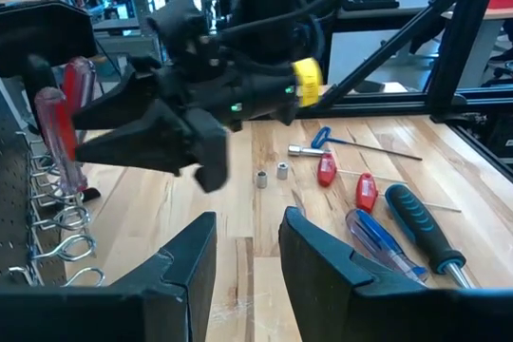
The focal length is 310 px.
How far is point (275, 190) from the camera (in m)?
0.453
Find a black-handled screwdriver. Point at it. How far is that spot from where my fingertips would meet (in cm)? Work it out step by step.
Where the fingertips would meet: pixel (250, 227), depth ~ 11.0 cm
Black-handled screwdriver: pixel (419, 224), depth ~ 33.8 cm
Forward = object depth - fingertip depth = 33.8 - 11.0 = 22.8 cm
Right of the fingertips ~ 20.9 cm
Down from the fingertips ~ 3.7 cm
Distance = sqrt(forward**2 + right**2 + down**2) = sqrt(22.8**2 + 20.9**2 + 3.7**2) = 31.2 cm
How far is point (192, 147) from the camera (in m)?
0.228
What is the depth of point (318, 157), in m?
0.512
